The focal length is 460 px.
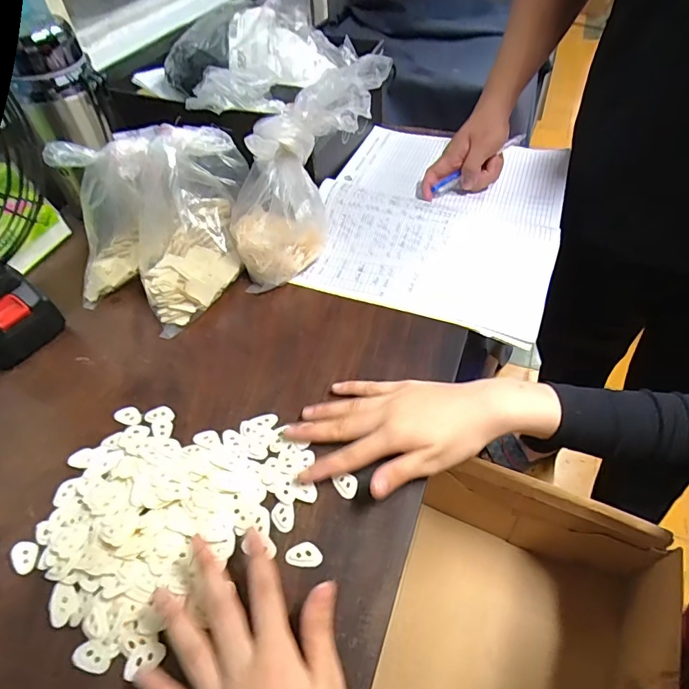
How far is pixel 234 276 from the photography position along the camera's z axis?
1.727 ft

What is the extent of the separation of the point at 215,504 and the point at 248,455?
4.7cm

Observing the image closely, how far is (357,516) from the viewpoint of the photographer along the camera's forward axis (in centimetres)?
35.3

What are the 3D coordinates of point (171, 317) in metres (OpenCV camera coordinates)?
(-0.182, -0.028, 0.494)

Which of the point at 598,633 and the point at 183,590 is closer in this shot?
the point at 183,590

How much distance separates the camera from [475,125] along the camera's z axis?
0.558 meters

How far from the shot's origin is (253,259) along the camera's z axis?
1.674 ft

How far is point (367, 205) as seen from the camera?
1.869 ft

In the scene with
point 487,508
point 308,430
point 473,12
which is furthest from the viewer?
point 473,12

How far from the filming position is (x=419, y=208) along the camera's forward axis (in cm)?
55.9

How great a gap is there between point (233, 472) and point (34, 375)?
244 mm

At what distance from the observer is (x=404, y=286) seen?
1.643ft

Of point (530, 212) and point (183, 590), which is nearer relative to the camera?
point (183, 590)

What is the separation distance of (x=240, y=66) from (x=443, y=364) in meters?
0.446

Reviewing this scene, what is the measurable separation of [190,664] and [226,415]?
0.639 feet

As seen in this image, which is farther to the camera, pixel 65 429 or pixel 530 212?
pixel 530 212

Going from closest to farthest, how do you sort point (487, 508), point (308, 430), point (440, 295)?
point (308, 430) → point (487, 508) → point (440, 295)

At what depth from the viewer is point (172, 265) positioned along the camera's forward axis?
1.703 feet

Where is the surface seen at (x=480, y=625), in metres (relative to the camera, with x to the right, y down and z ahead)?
(0.128, 0.264, 0.421)

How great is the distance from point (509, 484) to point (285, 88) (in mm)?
544

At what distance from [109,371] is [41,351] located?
0.283ft

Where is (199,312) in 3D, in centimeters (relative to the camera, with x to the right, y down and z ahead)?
(-15.6, -3.4, 50.4)

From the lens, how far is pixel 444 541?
46.3 centimetres
